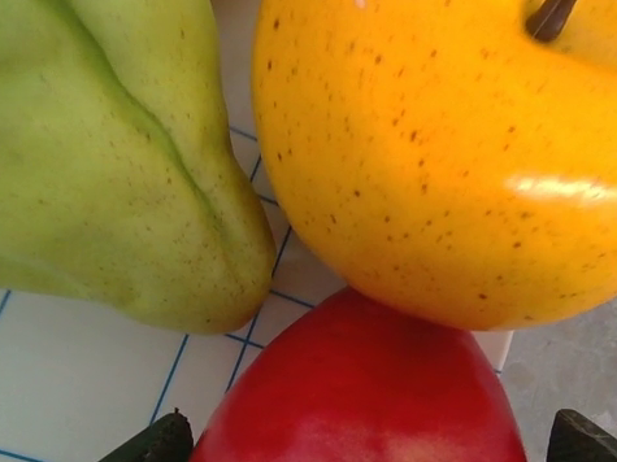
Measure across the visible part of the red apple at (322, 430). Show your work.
True span ≈ 5.1 cm
Edges: (205, 430), (517, 430)
Span in the image = 517 - 205 = 312 px
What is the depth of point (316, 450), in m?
0.070
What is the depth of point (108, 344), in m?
0.106
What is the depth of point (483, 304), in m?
0.073
